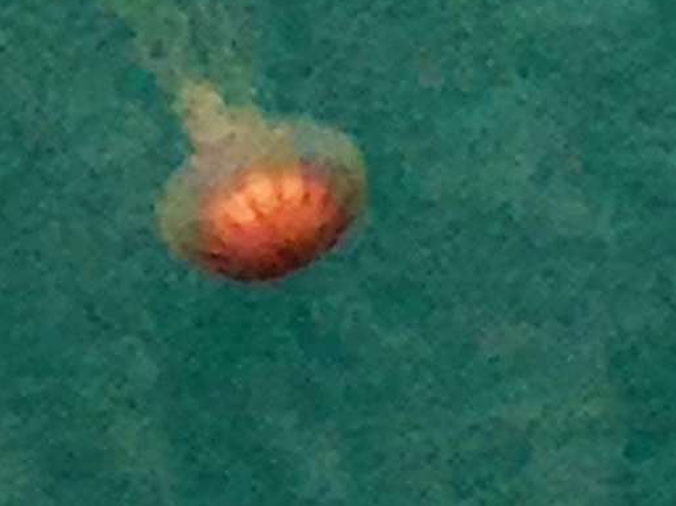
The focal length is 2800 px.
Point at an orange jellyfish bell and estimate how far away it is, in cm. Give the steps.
Pixel: (257, 191)
Opposite edges: (168, 183), (363, 199)
Apparent size = √((363 - 168)² + (199 - 183)²) = 196 px
Physical size ≈ 28.0 cm
Distance from the camera = focal length × physical size / apparent size = 2800 × 28.0 / 196 = 400.0 cm
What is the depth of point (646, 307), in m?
4.425
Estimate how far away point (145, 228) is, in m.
4.359
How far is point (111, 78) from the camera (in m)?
4.359
